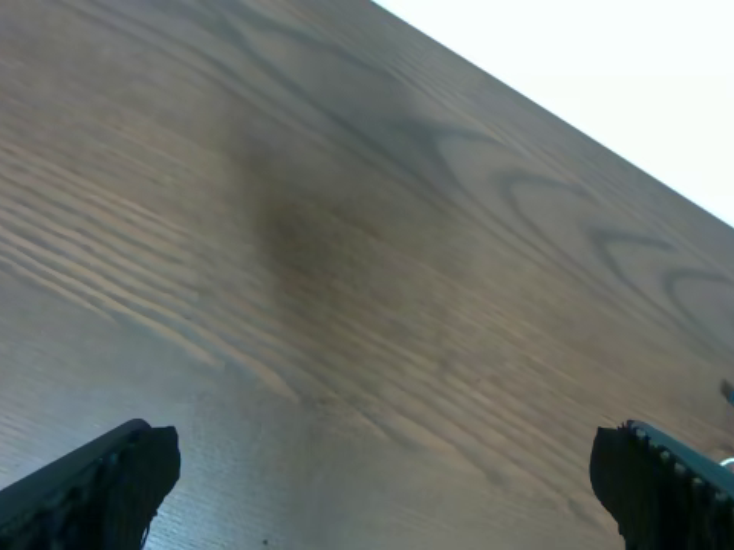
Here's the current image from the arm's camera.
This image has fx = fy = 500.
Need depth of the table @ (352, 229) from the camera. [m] 0.403 m.
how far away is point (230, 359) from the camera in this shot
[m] 0.355 m.
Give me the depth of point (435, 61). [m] 0.465 m.
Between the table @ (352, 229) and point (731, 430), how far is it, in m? 0.423 m.
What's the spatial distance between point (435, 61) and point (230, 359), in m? 0.325 m.
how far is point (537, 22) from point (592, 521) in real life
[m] 0.425 m.
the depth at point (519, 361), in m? 0.420 m.
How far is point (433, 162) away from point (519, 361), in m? 0.189 m.
